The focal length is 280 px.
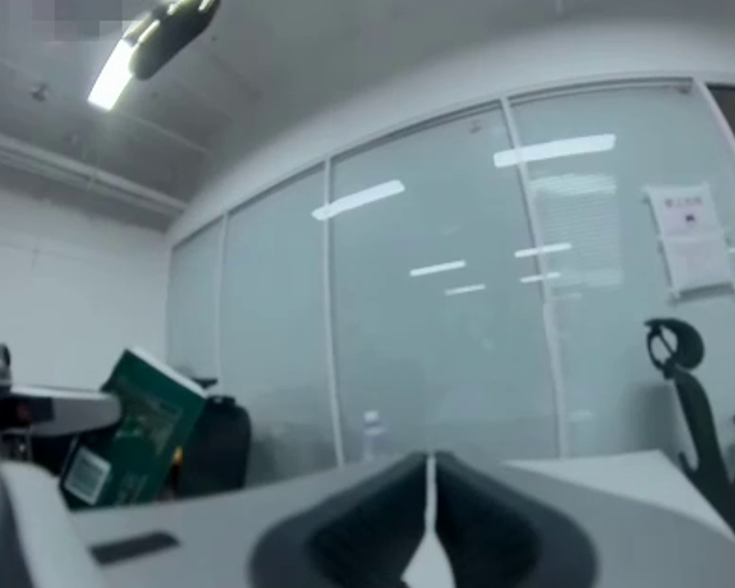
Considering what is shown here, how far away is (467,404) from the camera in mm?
1088

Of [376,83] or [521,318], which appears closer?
[521,318]

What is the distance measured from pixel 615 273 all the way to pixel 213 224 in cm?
288.4

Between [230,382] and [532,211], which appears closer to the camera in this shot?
[532,211]

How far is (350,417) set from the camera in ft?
4.567

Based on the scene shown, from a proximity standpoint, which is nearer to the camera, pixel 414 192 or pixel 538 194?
pixel 538 194

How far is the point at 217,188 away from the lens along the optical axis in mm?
2558

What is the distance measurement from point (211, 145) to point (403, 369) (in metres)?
3.172

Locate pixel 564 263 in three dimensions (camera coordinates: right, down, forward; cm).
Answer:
(78.7, -13.8, 96.4)

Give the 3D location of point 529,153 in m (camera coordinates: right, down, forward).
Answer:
(0.720, -0.681, 1.114)

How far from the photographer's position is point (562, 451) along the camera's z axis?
2.726 feet

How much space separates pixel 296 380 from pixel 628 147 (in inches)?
82.67

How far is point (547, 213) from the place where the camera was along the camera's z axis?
103.2cm

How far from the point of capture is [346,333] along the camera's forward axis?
4.851 ft

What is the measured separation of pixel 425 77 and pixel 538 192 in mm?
1082

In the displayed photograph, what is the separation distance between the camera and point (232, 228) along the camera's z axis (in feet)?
7.406

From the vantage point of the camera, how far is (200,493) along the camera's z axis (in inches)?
31.24
